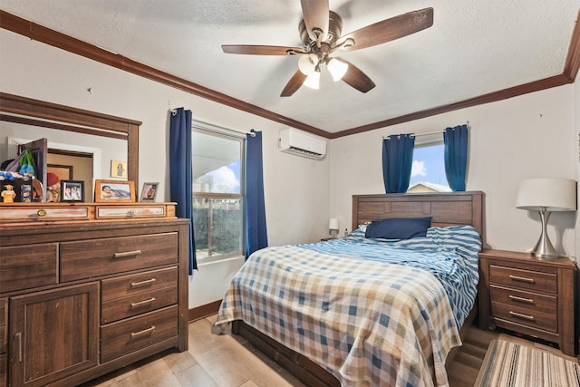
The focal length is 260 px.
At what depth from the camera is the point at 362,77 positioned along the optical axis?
2.05 m

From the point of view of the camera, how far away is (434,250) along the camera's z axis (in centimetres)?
263

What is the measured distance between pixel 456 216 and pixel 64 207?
363 cm

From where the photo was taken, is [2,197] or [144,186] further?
[144,186]

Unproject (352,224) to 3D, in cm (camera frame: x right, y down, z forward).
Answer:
(95, 47, 401)

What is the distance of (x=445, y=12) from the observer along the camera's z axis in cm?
166

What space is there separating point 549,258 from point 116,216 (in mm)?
3584

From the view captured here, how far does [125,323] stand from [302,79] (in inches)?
86.8

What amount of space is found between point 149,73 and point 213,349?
2.46 metres

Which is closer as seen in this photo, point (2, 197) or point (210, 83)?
point (2, 197)

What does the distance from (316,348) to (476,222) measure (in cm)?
236

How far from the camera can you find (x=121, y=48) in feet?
6.86

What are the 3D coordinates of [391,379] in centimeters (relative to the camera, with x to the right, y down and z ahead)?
(51, 94, 132)

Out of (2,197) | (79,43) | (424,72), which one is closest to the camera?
(2,197)

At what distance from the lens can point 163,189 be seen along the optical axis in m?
2.50

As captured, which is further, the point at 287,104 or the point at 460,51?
the point at 287,104

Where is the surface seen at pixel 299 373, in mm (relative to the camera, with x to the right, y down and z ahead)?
(65, 1228, 1782)

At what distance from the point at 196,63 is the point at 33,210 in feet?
5.26

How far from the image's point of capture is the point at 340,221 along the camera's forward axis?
4297 millimetres

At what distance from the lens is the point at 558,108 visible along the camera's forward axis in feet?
8.35

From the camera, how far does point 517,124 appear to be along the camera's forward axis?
2762mm

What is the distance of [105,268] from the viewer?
1.71 metres

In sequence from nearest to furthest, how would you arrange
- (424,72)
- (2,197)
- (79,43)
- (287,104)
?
(2,197), (79,43), (424,72), (287,104)
